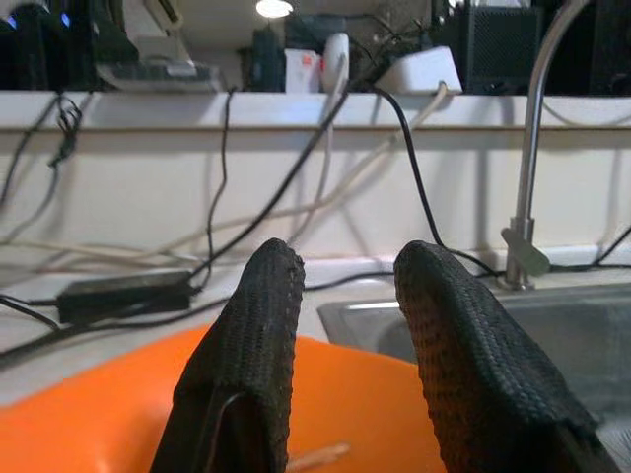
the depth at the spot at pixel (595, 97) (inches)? The spot at pixel (595, 97) appears at a camera distance of 19.8 inches.
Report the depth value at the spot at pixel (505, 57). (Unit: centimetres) In camera coordinates, the spot at pixel (505, 57) has a depth of 58.4 centimetres.
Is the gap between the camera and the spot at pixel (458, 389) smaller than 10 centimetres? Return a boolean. True
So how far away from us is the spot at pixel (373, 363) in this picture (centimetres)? The camera is separated from the spot at pixel (373, 363) by 19.3 centimetres.
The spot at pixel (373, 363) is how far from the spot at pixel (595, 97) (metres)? The estimated distance from the spot at pixel (373, 363) to the spot at pixel (595, 97) is 0.509 metres.
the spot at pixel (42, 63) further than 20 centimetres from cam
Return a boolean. True
